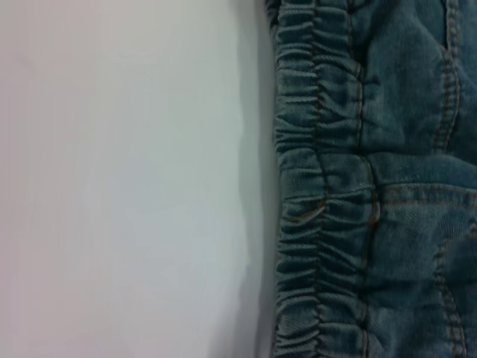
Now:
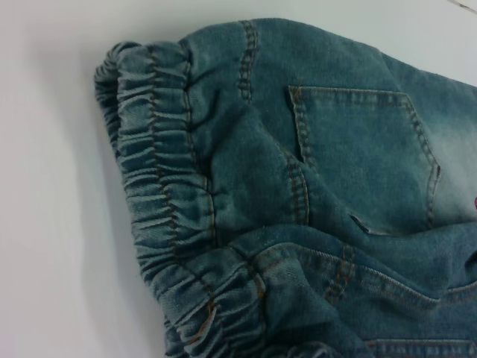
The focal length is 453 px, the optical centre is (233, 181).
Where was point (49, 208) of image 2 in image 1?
[210, 71]
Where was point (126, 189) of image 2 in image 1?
[278, 61]
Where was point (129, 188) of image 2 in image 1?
[282, 59]
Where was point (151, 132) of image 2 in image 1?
[314, 5]
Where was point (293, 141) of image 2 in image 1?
[441, 37]
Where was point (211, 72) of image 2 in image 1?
out of view
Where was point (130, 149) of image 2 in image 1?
[290, 20]
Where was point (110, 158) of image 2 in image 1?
[265, 30]
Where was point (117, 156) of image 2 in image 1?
[273, 28]
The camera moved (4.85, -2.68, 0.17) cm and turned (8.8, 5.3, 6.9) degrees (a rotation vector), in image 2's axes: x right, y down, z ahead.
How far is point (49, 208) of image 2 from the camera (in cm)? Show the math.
Match in image 1: (210, 71)
Lens distortion: small
Without the rotation = (210, 71) rotated by (-8.8, -5.3, -6.9) degrees = (160, 148)
Parallax in x = 160 - 49 = 111 px
Pixels from centre = 160 - 233 = -73 px
Depth = (focal length × move right - pixels from centre × move ahead) / parallax = (453 × 4.85 - (-73) × 0.17) / 111 = (2197.05 - (-12.41)) / 111 = 2209.46 / 111 = 19.9 cm
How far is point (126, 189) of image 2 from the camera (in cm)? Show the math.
Match in image 1: (278, 61)
Lens distortion: small
Without the rotation = (278, 61) rotated by (-8.8, -5.3, -6.9) degrees = (225, 131)
Parallax in x = 225 - 126 = 99 px
Pixels from centre = 225 - 233 = -8 px
Depth = (focal length × move right - pixels from centre × move ahead) / parallax = (453 × 4.85 - (-8) × 0.17) / 99 = (2197.05 - (-1.36)) / 99 = 2198.41 / 99 = 22.2 cm
